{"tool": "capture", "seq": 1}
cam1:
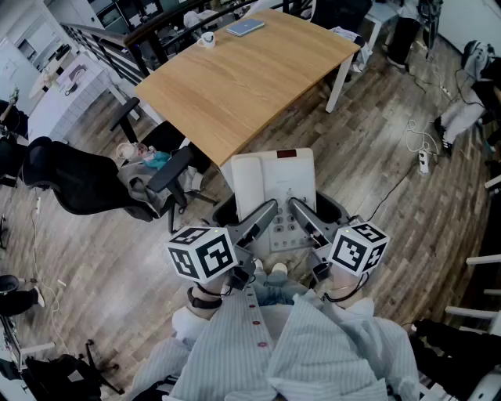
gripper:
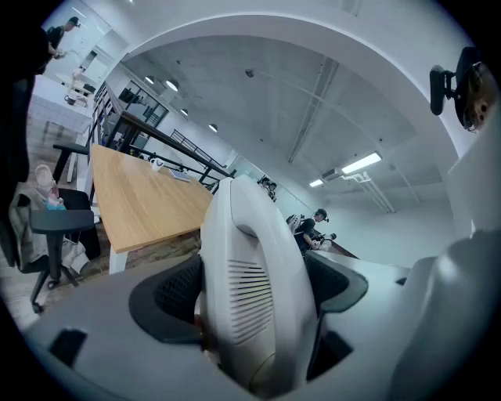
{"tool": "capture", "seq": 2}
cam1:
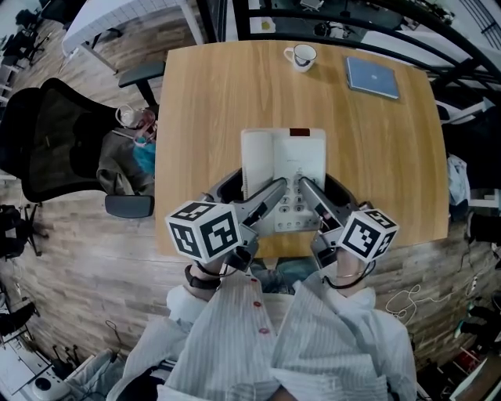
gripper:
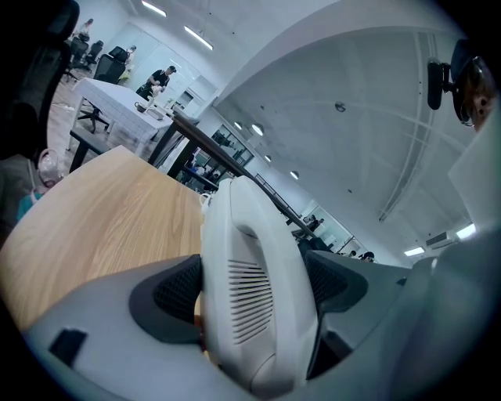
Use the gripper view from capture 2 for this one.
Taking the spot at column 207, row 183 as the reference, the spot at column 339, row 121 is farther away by 1.3 metres.
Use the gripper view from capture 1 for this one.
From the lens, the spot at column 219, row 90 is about 3.3 metres away.
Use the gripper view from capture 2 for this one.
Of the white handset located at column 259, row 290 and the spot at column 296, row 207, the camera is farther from the spot at column 296, row 207.
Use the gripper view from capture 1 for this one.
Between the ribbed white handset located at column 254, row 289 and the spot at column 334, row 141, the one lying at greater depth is the spot at column 334, row 141.
